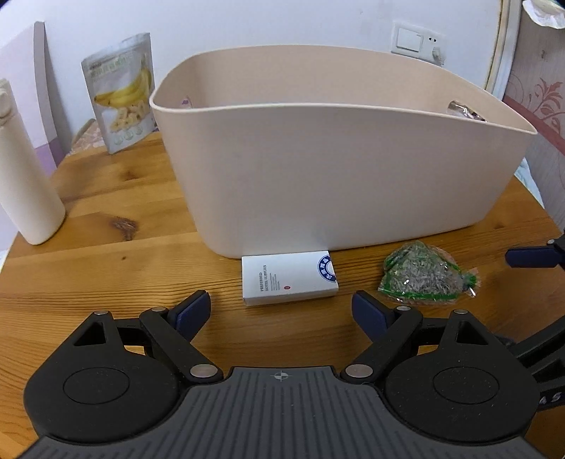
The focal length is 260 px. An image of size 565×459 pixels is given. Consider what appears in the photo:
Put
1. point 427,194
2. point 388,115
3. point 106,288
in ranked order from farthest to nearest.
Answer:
point 106,288 → point 427,194 → point 388,115

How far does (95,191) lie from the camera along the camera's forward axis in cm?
25.5

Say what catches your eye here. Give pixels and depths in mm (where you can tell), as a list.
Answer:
- banana-chip pouch [122, 92]: 272 mm
- white flask [25, 177]
- beige plastic tub [335, 170]: 123 mm
- small white box [288, 278]: 166 mm
- round wooden table [106, 268]: 185 mm

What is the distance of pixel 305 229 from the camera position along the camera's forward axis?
158mm

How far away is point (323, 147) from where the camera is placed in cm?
11.1

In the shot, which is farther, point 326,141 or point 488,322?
point 488,322

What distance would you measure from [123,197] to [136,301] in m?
0.135

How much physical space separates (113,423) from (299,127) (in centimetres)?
11.4

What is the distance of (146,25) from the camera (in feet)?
1.159

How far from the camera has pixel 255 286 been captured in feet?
0.531

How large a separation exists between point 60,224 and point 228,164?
24.3 centimetres

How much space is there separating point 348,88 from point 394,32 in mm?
384

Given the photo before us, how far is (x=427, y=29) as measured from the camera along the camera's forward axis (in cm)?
43.5

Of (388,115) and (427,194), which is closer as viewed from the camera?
(388,115)

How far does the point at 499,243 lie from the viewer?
20.3 centimetres

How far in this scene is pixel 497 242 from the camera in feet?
0.671

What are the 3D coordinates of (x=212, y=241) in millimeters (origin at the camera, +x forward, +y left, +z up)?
(171, 46, -7)

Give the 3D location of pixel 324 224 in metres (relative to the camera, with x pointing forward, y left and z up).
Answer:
(0.156, -0.026, 0.004)
